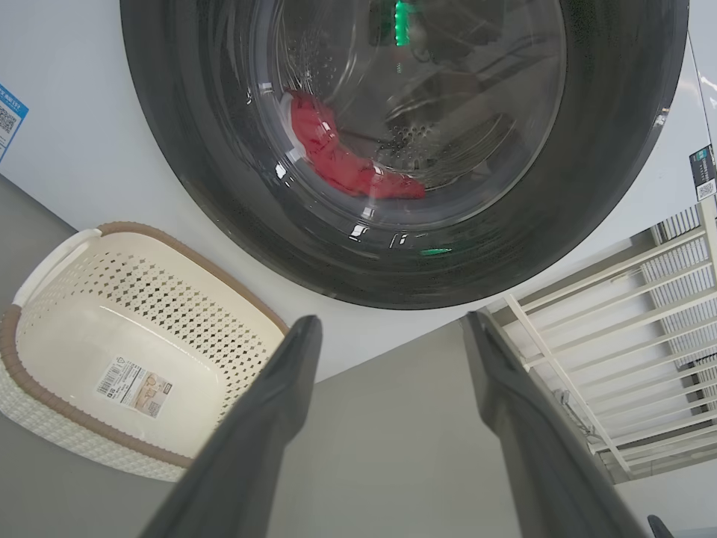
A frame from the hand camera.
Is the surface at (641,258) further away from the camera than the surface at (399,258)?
yes
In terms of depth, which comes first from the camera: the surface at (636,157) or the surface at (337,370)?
surface at (636,157)
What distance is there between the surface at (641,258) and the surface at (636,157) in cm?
154.3
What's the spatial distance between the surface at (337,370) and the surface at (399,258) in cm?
28.7
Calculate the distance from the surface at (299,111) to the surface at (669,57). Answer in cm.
37.9
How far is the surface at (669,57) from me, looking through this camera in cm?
27.9
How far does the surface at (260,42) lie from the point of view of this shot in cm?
38.3
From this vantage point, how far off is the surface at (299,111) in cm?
45.8
